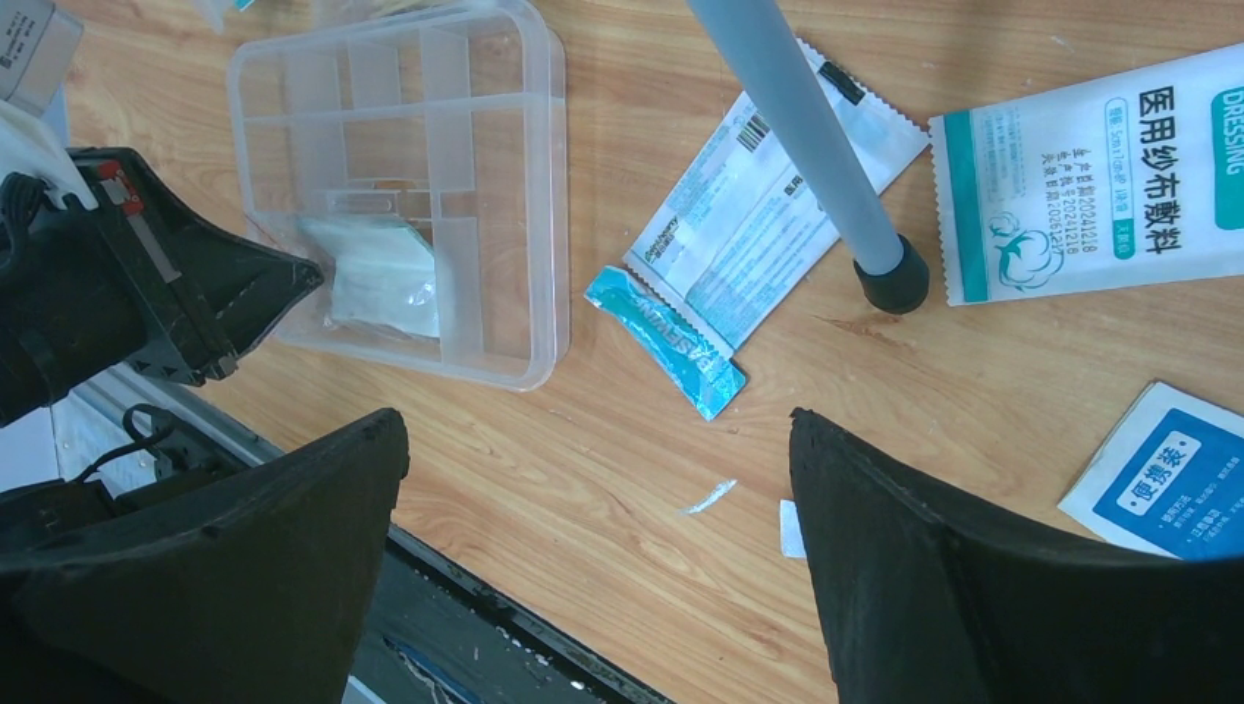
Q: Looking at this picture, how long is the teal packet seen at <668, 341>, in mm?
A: Probably 74 millimeters.
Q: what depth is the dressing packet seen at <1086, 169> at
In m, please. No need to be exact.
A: Depth: 0.18 meters.
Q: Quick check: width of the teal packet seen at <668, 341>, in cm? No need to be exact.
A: I'd put it at 2 centimeters.
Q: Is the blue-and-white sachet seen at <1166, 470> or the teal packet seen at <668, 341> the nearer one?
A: The blue-and-white sachet is in front.
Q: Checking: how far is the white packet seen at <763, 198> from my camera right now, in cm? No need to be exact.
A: I'd estimate 22 centimeters.
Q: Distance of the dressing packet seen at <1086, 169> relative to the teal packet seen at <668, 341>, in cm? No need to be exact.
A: approx 14 centimeters
